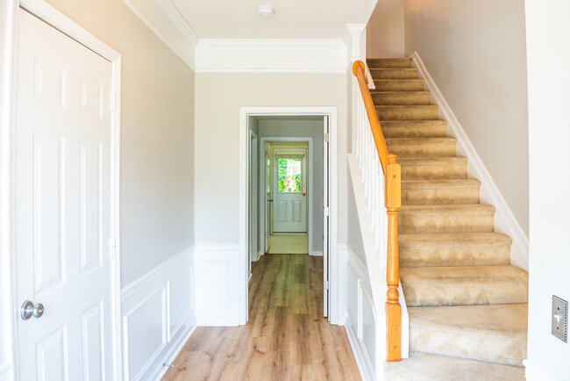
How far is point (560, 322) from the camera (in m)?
0.952
